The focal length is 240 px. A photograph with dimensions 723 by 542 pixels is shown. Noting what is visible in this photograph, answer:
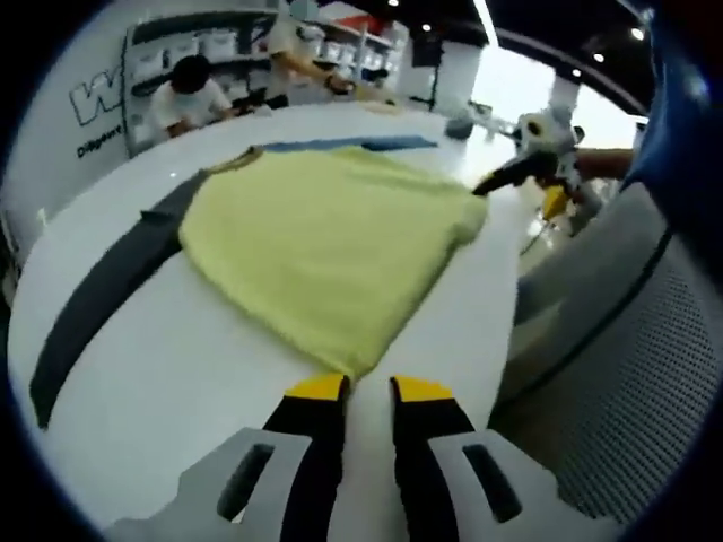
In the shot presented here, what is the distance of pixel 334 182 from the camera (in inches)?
12.25

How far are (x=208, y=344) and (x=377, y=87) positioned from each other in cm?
350.8

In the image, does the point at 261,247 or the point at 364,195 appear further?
the point at 364,195

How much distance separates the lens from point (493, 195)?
363mm

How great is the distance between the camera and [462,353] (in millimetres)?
147

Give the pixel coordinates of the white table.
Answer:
(147,395)

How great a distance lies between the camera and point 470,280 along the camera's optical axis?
0.658 ft

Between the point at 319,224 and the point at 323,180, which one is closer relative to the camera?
the point at 319,224

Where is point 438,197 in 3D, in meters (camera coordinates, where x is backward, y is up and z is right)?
(-0.315, 0.103, 0.100)

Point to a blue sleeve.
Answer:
[350,143]

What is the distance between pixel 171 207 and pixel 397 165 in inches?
14.26

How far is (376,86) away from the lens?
254.2cm

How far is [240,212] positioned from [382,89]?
3.354 metres

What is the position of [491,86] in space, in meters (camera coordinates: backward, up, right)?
(-3.406, 3.877, 2.623)

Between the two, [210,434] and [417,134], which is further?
[417,134]

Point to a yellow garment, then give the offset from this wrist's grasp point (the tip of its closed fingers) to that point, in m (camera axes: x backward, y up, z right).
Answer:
(328,236), offset (-0.097, 0.083, -0.034)

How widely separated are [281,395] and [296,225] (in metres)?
0.163

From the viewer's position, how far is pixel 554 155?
0.242 meters

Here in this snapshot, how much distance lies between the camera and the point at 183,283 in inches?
6.33

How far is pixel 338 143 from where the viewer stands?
458 mm

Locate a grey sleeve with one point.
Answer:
(102, 295)
